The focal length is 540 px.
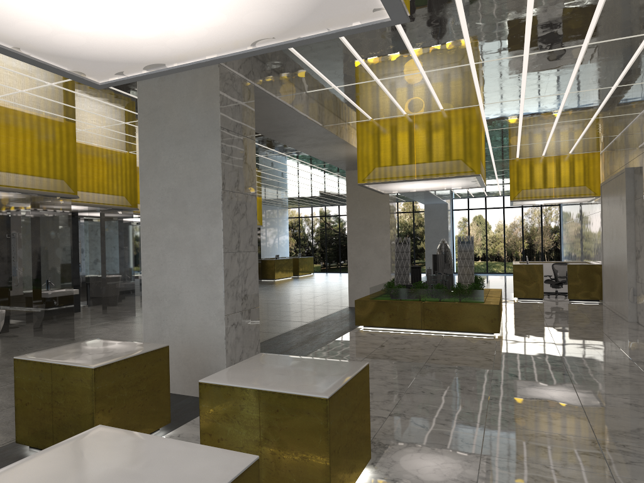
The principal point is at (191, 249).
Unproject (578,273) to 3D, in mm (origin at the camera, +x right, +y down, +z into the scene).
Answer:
(15332, 960, 21286)

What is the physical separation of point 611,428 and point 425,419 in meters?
2.25

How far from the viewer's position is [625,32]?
895cm

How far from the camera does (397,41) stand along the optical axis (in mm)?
9163

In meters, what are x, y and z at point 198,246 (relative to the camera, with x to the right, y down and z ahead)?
(0.11, -0.05, 8.77)

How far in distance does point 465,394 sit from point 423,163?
7.53 metres

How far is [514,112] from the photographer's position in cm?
1432

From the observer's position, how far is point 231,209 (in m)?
8.82

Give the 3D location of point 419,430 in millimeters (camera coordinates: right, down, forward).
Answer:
(2978, 2366, 7024)

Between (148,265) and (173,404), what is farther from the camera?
(148,265)

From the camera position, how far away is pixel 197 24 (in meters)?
4.09

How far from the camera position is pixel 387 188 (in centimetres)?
1638

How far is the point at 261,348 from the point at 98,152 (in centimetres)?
883

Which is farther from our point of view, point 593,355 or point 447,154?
point 447,154

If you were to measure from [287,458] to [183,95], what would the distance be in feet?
20.0

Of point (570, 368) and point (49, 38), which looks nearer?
point (49, 38)

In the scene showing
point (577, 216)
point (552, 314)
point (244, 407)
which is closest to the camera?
point (244, 407)

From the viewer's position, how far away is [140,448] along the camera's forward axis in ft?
11.4

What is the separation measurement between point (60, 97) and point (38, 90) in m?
0.62

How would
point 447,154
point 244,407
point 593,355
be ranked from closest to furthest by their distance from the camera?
1. point 244,407
2. point 593,355
3. point 447,154

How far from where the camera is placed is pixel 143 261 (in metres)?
9.33

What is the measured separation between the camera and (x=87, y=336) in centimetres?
1513

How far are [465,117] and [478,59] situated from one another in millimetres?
3981
